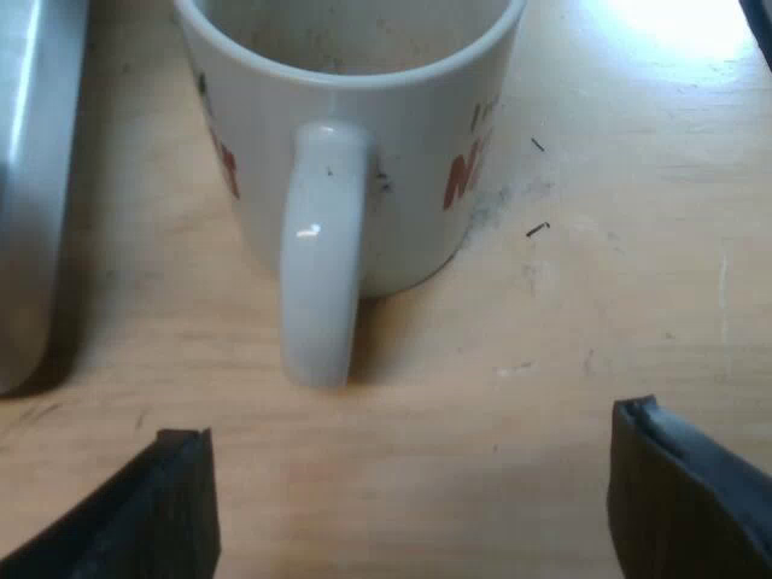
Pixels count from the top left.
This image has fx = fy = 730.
the handle, width
Report lengths in cm.

1.6 cm

Give me a length estimate for the handle. Report lengths in cm.

6.1 cm

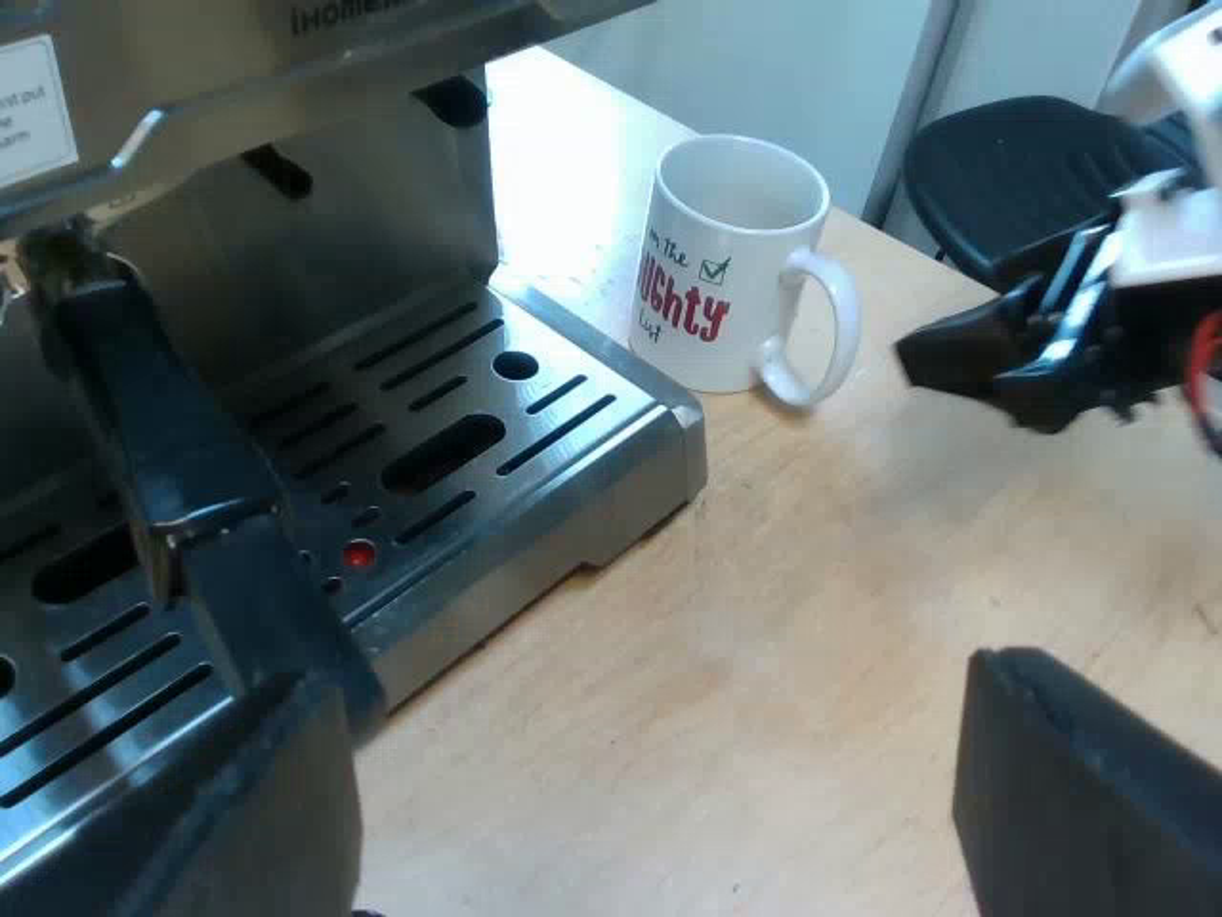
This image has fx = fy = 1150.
the white mug, width
Report lengths in cm.

9.7 cm

